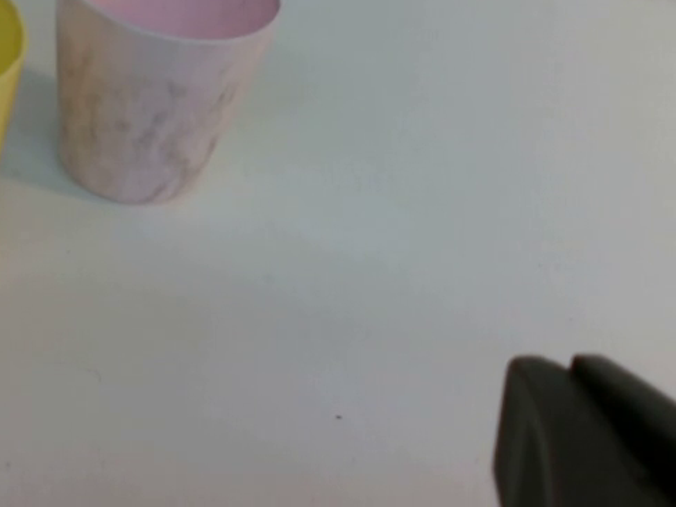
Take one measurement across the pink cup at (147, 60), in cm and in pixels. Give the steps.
Physical span ≈ 6.9 cm
Edge pixels: (58, 60), (258, 60)
Apparent span = 258 - 58 = 200 px
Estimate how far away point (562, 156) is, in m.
0.449
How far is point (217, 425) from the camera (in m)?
0.269
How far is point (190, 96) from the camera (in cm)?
28.5
